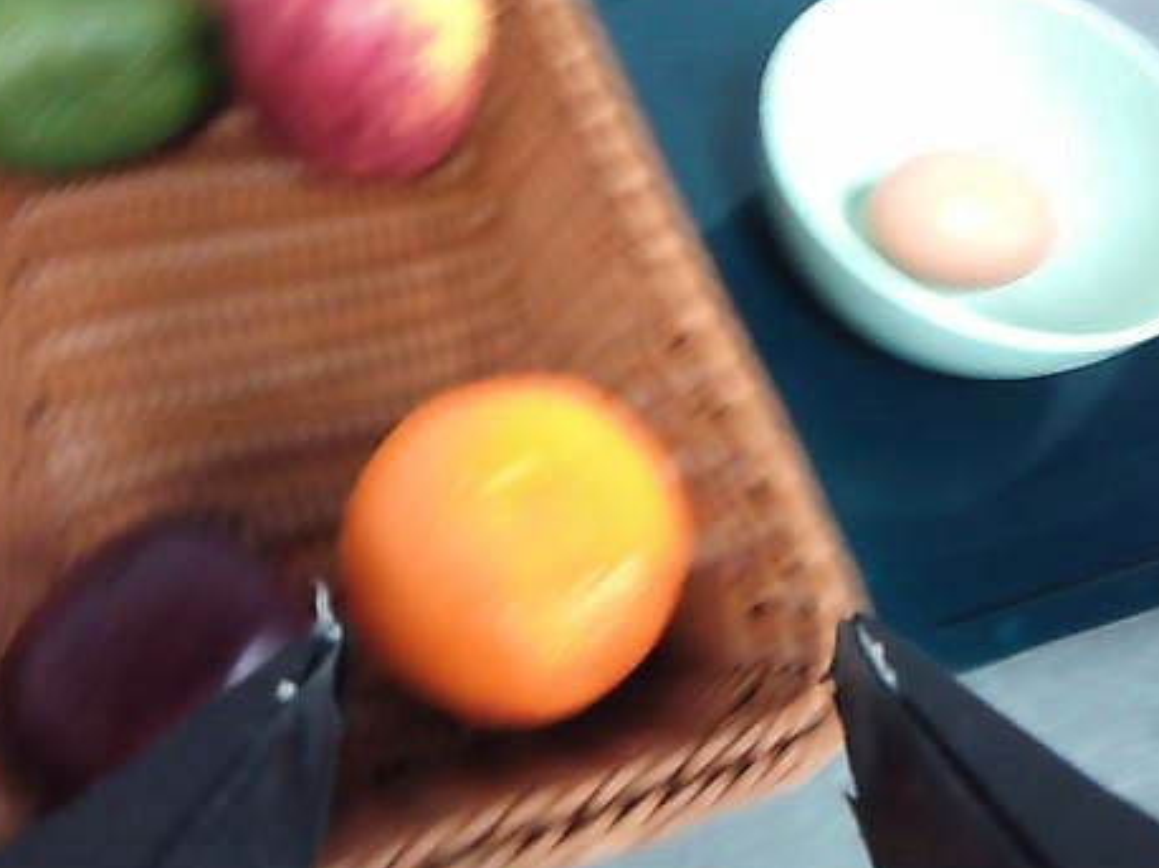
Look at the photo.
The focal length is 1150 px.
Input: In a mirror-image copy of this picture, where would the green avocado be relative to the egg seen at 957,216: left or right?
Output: right
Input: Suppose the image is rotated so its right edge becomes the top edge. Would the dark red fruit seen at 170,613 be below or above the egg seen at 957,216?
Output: below
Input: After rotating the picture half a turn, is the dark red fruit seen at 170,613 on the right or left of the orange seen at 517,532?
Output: right
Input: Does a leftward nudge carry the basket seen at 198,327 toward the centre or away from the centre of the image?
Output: away from the centre
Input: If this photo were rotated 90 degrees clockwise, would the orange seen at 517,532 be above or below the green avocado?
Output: below
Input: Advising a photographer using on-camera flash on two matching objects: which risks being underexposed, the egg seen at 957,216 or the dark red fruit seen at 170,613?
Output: the egg
